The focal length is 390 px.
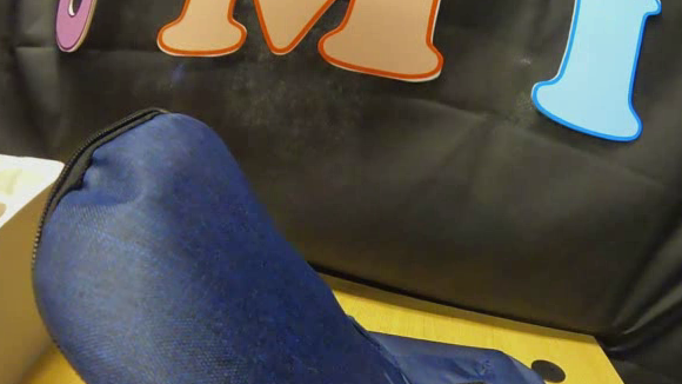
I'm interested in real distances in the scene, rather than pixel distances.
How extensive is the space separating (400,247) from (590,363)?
36.8cm

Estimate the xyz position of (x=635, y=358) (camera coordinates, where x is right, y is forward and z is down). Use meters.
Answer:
(0.552, 0.482, 0.344)

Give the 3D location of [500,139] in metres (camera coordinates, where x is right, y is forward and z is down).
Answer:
(0.199, 0.446, -0.081)

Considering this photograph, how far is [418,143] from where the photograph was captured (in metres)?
0.465

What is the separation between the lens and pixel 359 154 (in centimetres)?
48.0

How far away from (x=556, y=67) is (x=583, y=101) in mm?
62

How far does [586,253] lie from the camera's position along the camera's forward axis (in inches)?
18.16

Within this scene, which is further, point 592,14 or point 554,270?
point 554,270

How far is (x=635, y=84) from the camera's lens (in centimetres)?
38.0

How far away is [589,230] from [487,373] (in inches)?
11.91

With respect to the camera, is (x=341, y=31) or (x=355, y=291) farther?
(x=355, y=291)

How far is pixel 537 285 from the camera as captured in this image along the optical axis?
0.493 metres

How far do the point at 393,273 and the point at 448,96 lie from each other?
11.45 inches

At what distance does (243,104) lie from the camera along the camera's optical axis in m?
0.475

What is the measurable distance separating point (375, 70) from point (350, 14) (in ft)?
0.289

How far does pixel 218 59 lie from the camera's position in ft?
1.489

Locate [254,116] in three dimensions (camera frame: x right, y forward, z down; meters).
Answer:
(-0.115, 0.480, -0.114)

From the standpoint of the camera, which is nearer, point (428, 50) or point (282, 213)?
point (428, 50)

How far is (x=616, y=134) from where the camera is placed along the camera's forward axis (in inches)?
16.01

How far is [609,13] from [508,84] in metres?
0.203

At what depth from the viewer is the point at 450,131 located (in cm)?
45.4
